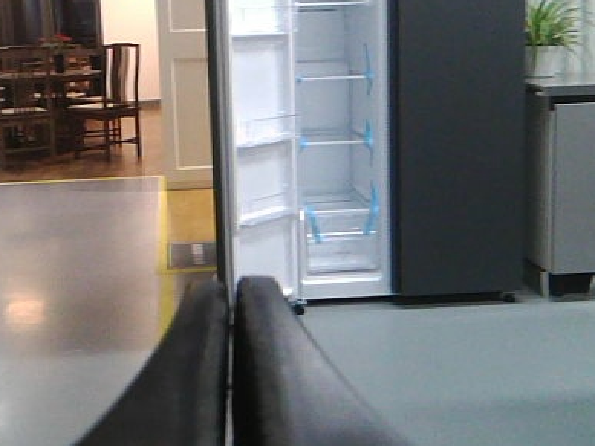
From pixel (274, 104), how far is pixel (309, 66) in m? Round it. Straight line: 0.7m.
i need the depth for pixel (136, 289)
Use m. Round it. Maybe 3.2m.
Distance of pixel (482, 286) from camera < 4m? Answer yes or no. Yes.
Let me know the depth of pixel (254, 240). Use m. Round it. The camera is 2.6m from pixel (254, 240).
Pick the nearer of pixel (461, 371) and pixel (309, 66). Closer: pixel (461, 371)
